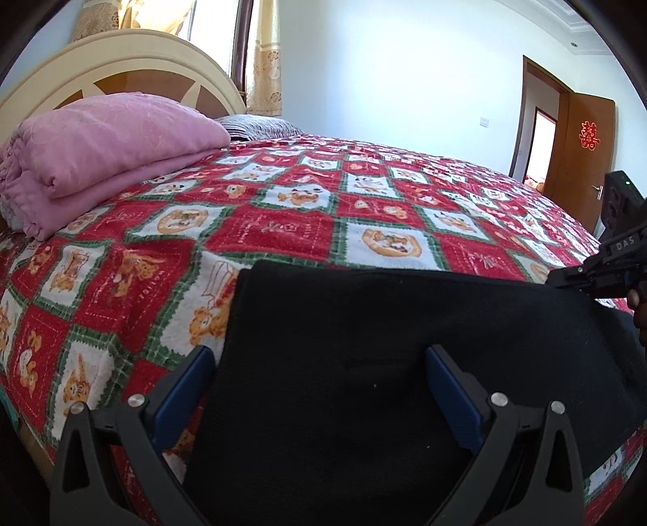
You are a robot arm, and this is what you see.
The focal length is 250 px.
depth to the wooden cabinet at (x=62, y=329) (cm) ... Not visible.
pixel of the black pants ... (x=364, y=364)
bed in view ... Yes.
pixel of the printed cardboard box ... Not visible.
